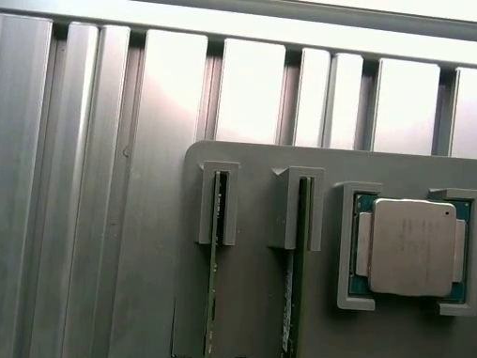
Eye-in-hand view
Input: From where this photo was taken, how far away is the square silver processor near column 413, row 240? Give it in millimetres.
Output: 164 millimetres
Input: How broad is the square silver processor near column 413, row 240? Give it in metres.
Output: 0.038 metres
